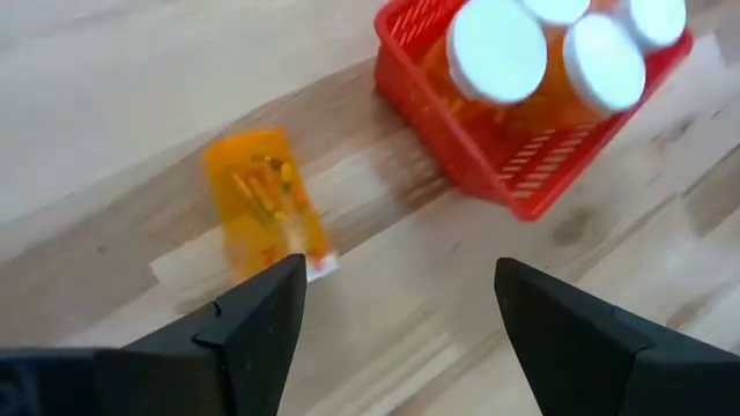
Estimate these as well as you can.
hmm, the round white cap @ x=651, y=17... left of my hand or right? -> Right.
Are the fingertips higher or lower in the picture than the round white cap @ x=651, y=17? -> Lower.
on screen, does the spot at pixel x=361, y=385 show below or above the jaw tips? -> Below.
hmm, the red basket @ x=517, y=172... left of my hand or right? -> Right.
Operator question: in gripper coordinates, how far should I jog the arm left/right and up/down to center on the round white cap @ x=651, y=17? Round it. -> 12 centimeters right, 8 centimeters up.
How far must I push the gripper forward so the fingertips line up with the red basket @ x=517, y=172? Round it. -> Approximately 10 centimeters.
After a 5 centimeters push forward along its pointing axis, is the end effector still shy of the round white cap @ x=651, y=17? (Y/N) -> Y.
